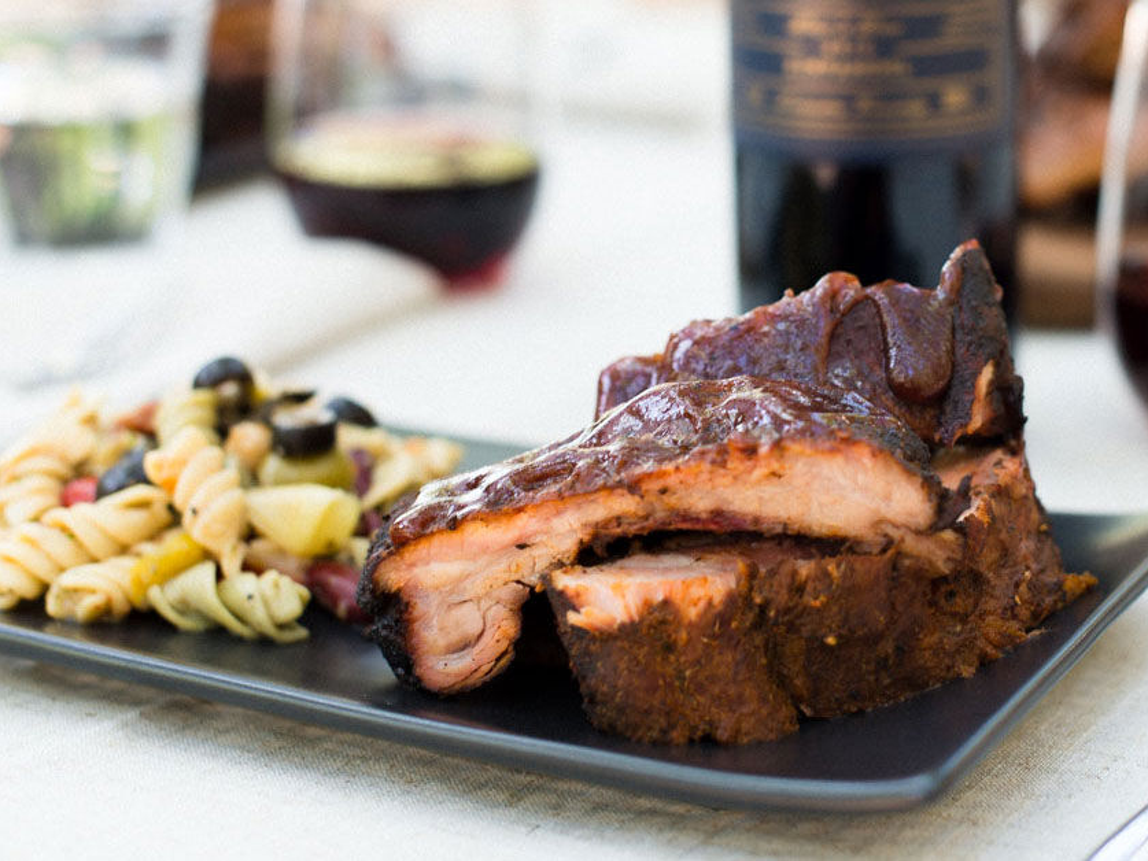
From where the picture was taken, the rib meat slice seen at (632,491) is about 563mm away.
